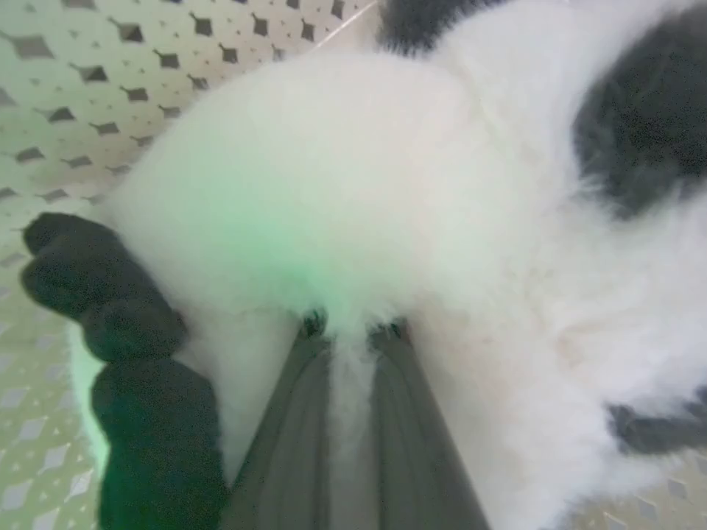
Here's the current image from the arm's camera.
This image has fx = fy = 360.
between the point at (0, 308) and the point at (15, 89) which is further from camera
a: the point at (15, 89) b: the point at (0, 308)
b
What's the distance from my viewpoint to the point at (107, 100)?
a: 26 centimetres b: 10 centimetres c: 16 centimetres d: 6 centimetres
b
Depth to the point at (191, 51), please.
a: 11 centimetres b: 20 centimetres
a
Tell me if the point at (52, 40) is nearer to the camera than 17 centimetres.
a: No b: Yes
b
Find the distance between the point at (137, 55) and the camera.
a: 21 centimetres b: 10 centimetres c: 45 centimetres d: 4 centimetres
b
